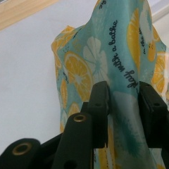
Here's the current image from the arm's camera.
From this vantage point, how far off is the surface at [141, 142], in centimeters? 7.7 centimeters, roughly.
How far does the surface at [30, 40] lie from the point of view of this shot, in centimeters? Roughly 34.7 centimeters.
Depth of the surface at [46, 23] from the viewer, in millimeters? Its depth is about 353 millimeters.
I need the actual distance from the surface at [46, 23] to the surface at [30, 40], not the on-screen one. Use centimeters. My estimate is 5.1 centimeters.
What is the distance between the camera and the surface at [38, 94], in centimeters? I'd estimate 32.8 centimeters.
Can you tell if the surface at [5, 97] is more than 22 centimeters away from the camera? Yes
